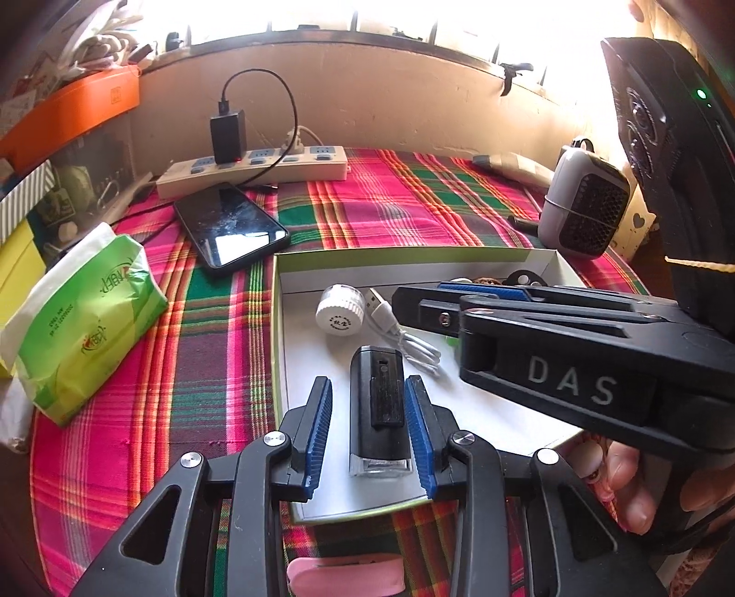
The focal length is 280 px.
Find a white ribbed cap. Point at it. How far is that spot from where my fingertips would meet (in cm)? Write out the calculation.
Where the fingertips would meet: at (366, 386), depth ≈ 13.1 cm
White ribbed cap: at (340, 309), depth ≈ 15.3 cm
Forward = object depth - fingertip depth = 15.3 - 13.1 = 2.2 cm
Right of the fingertips ≈ -1.4 cm
Down from the fingertips ≈ -3.6 cm
Total distance = √(forward² + right² + down²) = √(2.2² + (-1.4)² + (-3.6)²) = 4.4 cm
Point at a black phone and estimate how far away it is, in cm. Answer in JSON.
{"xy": [230, 233], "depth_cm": 21.8}
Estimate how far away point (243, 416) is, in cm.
13.3
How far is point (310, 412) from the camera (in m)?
0.093
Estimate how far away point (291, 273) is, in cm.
17.5
